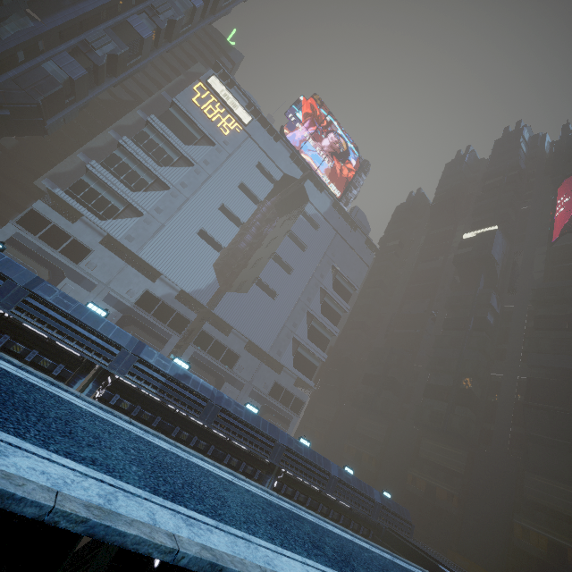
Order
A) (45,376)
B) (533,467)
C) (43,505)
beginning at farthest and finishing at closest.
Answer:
(533,467) → (45,376) → (43,505)

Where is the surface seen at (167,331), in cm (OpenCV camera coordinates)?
(-1698, 647, 4100)

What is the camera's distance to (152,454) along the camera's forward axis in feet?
17.5

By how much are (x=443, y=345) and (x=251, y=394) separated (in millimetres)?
31670

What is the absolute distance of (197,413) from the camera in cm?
1759

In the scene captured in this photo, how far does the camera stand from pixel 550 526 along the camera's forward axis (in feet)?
91.1

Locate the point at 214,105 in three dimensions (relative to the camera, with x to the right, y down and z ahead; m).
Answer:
(-12.52, -31.48, 49.75)

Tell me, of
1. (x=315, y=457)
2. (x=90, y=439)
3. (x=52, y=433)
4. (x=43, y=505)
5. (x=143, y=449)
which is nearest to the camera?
(x=43, y=505)

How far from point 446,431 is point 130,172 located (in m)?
56.1

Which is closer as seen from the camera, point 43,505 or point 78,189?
point 43,505

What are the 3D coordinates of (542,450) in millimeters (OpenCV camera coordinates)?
(27753, 17810, 30891)

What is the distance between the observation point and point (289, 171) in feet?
188

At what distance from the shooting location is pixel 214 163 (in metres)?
48.5

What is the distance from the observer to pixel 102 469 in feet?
11.6

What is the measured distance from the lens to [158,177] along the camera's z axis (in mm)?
43156

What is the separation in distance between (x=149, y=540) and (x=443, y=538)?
1766 inches

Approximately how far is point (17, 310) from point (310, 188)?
177 feet

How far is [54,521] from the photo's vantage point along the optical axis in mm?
2352

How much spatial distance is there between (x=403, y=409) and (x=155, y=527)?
51.7 meters

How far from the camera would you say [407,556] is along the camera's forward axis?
2223cm

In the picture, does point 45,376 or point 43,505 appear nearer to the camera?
point 43,505

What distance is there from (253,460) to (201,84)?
5590 centimetres

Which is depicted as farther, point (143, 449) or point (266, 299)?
point (266, 299)
